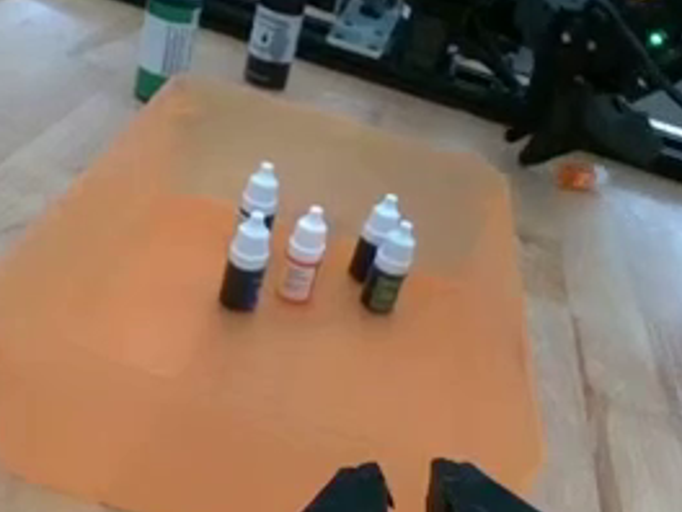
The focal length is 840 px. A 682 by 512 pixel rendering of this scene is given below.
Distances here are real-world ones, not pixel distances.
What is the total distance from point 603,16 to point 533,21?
46mm

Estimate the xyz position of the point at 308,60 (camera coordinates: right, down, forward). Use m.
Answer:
(-0.029, -0.171, 0.760)

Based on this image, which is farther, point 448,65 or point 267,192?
point 448,65

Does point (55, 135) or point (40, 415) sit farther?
point (55, 135)

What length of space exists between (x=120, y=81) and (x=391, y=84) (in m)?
0.255

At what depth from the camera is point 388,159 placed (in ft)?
1.543

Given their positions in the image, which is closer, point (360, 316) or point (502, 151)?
point (360, 316)

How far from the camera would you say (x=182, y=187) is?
0.490m

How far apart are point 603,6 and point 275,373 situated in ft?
1.198

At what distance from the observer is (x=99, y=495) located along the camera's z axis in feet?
0.922

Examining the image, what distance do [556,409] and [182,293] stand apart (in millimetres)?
190

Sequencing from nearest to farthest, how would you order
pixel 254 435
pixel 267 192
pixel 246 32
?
pixel 254 435 → pixel 267 192 → pixel 246 32

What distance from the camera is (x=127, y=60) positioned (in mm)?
643

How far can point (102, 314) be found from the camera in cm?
37.0

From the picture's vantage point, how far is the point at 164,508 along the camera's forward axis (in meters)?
0.282

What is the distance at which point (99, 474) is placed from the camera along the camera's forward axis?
279 mm

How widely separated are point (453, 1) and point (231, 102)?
1.062 ft

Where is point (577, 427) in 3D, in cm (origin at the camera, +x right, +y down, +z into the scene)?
(11.3, 8.2, 39.6)

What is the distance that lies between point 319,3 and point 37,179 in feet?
2.316

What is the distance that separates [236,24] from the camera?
76.7 centimetres

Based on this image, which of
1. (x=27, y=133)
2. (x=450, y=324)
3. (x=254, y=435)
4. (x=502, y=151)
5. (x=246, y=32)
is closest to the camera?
(x=254, y=435)

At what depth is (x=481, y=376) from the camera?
0.414m

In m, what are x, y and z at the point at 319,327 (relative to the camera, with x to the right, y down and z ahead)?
(-0.011, 0.035, 0.409)
